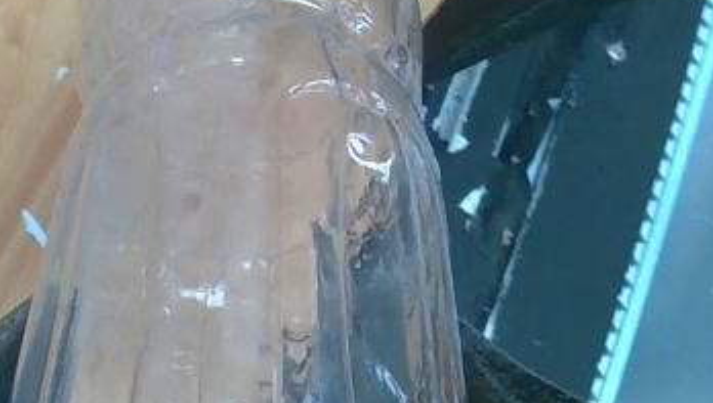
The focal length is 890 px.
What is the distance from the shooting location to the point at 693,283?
1.401ft

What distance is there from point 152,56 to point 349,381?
0.056 m

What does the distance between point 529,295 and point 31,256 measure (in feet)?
0.691

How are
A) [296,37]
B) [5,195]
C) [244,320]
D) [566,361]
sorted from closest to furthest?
[244,320], [296,37], [5,195], [566,361]

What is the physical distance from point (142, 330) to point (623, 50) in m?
0.374

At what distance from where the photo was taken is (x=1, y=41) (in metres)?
0.340

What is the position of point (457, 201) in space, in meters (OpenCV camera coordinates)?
(0.043, 0.000, 0.395)

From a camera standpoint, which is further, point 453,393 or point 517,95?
point 517,95

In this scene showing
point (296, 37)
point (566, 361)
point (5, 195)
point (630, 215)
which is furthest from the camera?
point (630, 215)

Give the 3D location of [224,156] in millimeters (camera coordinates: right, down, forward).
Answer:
(-17, -6, 112)

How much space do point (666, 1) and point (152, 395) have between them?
41.2cm

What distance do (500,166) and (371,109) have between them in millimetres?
287

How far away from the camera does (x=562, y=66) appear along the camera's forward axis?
42.5 cm

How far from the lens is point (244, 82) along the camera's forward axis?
0.391ft

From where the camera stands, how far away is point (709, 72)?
455mm

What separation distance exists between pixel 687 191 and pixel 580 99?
2.67 inches

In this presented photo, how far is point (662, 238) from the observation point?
0.427 m

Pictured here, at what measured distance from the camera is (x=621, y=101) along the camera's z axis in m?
0.432

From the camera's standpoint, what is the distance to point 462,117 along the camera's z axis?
40.5 centimetres

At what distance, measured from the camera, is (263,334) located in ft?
0.328

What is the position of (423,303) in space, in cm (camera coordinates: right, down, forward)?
(0.8, 1.3, 11.5)

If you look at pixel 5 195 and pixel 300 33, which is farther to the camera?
pixel 5 195

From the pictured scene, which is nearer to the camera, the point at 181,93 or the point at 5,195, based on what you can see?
the point at 181,93
